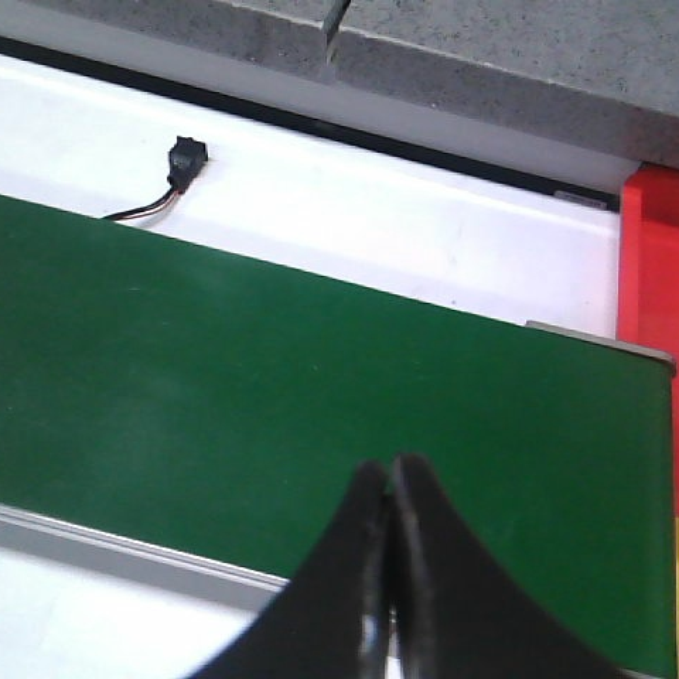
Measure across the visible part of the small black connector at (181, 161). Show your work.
True span ≈ 2.2 cm
Edges: (169, 153), (198, 172)
Span in the image = √((198 - 169)² + (172 - 153)²) = 35 px
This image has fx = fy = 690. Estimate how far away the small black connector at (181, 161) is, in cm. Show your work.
Distance = focal length · true span / span in the image = 690 · 2.2 / 35 = 43.4 cm
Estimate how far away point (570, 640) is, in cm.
6.5
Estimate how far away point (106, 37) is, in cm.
49.1
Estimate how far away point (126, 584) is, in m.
0.326
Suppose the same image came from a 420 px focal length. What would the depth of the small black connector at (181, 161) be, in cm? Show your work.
Distance = focal length · true span / span in the image = 420 · 2.2 / 35 = 26.4 cm
